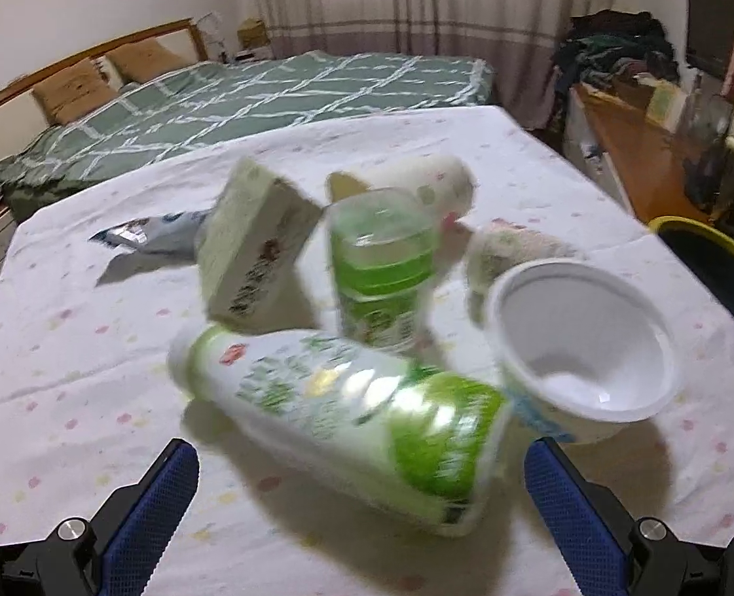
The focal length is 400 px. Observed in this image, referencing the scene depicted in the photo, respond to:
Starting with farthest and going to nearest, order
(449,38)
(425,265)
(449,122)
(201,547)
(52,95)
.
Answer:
(449,38) > (52,95) > (449,122) > (425,265) > (201,547)

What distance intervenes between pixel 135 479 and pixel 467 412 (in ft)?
0.508

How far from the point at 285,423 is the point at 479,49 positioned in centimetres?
304.6

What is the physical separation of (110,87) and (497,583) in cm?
259.2

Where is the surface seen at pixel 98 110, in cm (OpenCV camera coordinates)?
(-134.6, -100.0, 155.7)

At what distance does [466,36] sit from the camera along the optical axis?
239.0cm

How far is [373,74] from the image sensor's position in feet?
5.205

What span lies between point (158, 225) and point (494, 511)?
0.299 meters

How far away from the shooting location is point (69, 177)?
42.76 inches

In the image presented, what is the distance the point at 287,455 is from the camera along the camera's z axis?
135mm

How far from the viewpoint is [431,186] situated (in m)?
0.251

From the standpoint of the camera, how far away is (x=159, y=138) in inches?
46.33

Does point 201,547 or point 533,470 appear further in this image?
point 201,547

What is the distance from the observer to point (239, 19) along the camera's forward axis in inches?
109.23

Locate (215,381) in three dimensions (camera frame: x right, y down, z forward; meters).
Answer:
(-0.062, 0.033, 0.154)

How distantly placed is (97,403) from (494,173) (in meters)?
0.379

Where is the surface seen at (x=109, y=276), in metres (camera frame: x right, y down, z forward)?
(-0.208, -0.022, 0.279)

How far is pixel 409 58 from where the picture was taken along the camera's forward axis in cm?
189.5

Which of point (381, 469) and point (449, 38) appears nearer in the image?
point (381, 469)

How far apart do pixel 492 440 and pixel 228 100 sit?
5.671 ft

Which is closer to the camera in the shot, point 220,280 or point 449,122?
point 220,280

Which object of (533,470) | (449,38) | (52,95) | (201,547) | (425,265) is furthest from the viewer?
(449,38)

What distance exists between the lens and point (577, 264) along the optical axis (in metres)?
0.179
